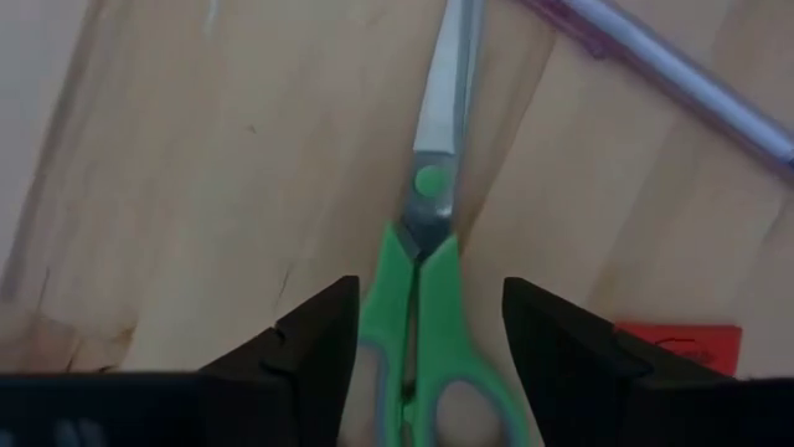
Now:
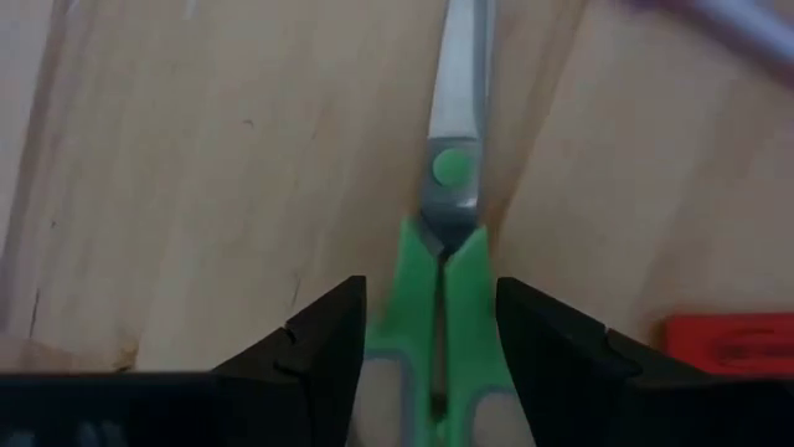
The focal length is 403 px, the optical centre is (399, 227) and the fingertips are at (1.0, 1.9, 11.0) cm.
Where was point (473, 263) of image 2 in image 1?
[444, 266]
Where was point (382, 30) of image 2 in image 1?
[379, 56]
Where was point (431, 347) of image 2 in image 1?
[404, 339]
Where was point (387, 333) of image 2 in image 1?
[367, 326]
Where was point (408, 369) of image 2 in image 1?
[383, 358]
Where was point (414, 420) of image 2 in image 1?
[385, 403]
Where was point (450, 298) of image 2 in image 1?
[422, 297]
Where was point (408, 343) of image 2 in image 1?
[385, 336]
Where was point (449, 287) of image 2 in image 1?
[423, 287]
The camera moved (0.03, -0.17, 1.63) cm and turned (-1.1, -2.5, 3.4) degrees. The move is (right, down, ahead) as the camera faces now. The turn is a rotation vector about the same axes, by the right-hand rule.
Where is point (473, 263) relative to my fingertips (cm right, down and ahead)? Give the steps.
Same point in image 1: (444, 266)
Lens distortion: small
Corrected for the turn = (444, 266) rotated by (1.1, 2.5, -3.4) degrees = (464, 255)
Shift in x = 464 - 473 = -9 px, too small to triangulate
Depth ≈ 11.6 cm
Right of the camera = (x - centre x) · depth / focal length = (473 - 399) · 11.6 / 403 = 2.1 cm
Down from the camera = (y - centre y) · depth / focal length = (263 - 227) · 11.6 / 403 = 1.0 cm
From the fingertips = (right, down, depth) - fingertips = (2.1, 1.0, 11.6) - (1.0, 1.9, 11.0) = (1.1, -0.9, 0.6) cm
Between the fingers? maybe
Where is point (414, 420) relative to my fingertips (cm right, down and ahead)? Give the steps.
Same point in image 1: (385, 403)
Lens distortion: small
Corrected for the turn = (385, 403) rotated by (1.1, 2.5, -3.4) degrees = (413, 394)
Shift in y = 394 - 420 = -26 px
Pixels from centre = 394 - 227 = 167 px
Depth = (focal length · move down - pixels from centre · move ahead) / shift = (403 · (-0.17) - 167 · 1.63) / (-26) = (-68.51 - 272.21) / (-26) = -340.72 / (-26) = 13.1 cm
Right of the camera = (x - centre x) · depth / focal length = (414 - 399) · 13.1 / 403 = 0.5 cm
Down from the camera = (y - centre y) · depth / focal length = (420 - 227) · 13.1 / 403 = 6.3 cm
From the fingertips = (right, down, depth) - fingertips = (0.5, 6.3, 13.1) - (1.0, 1.9, 11.0) = (-0.5, 4.4, 2.1) cm
Between the fingers? no
